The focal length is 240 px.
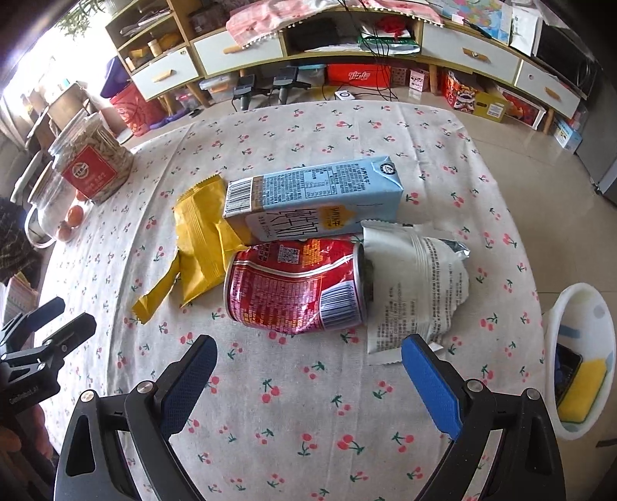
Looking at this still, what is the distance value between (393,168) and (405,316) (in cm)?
9.7

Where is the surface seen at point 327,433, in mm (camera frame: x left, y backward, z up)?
(-11, -130, -107)

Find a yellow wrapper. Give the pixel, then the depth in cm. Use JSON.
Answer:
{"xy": [203, 239], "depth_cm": 18.0}

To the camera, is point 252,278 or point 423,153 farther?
point 423,153

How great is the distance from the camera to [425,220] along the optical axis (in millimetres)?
175

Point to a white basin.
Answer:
(584,321)

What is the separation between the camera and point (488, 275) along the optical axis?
153 mm

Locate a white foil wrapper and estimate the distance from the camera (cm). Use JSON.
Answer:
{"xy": [415, 289], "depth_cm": 13.8}

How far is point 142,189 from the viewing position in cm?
24.3

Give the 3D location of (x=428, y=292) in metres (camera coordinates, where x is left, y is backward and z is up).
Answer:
(-0.074, -0.136, -0.013)

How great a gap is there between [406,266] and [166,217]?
23.9cm

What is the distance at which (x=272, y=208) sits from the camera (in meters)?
0.144

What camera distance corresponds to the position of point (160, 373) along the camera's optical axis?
15.9 cm

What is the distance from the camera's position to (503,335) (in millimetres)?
134

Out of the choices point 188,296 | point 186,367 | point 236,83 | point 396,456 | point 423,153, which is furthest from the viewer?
point 236,83

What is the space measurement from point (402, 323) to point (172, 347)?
17.7 centimetres

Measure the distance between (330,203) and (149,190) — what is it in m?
0.245

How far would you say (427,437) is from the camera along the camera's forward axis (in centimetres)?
11.7

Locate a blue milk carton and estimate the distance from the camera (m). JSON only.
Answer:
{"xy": [312, 199], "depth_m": 0.140}

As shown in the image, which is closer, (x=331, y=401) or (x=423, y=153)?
(x=331, y=401)

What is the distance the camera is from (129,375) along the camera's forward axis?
0.523 ft

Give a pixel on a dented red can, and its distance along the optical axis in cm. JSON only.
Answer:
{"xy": [297, 287], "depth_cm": 13.8}
